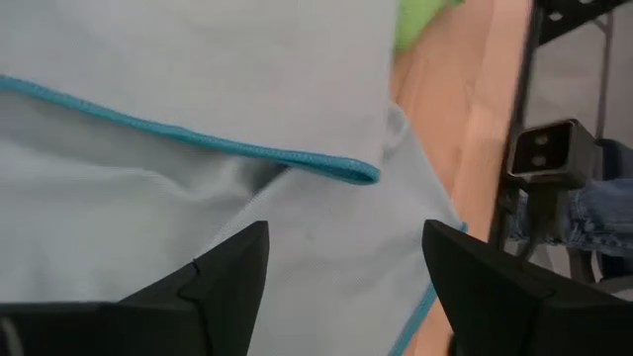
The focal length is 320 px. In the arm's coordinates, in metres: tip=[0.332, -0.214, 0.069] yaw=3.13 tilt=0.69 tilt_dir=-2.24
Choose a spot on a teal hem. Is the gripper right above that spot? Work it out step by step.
Teal hem: at (348, 169)
Going straight down, the gripper lands at: (286, 238)
Error right in the image ≈ 0.030 m
Error up in the image ≈ 0.035 m
Image right, in the arm's axes = (cos(yaw), sin(yaw)) = (cos(3.13), sin(3.13)) = (-1.000, 0.012)
Image up, in the arm's axes = (-sin(yaw), cos(yaw)) = (-0.012, -1.000)
Move = error right × image right + error up × image up = 0.030 × (-1.000, 0.012) + 0.035 × (-0.012, -1.000) = (-0.030, -0.035) m
Target = tip + move = (0.332, -0.214) + (-0.030, -0.035) = (0.302, -0.249) m
Distance to move = √((-0.030)² + (-0.035)²) = 0.046 m
Lined up (within 0.02 m)? 0.046 ≥ 0.02, so no
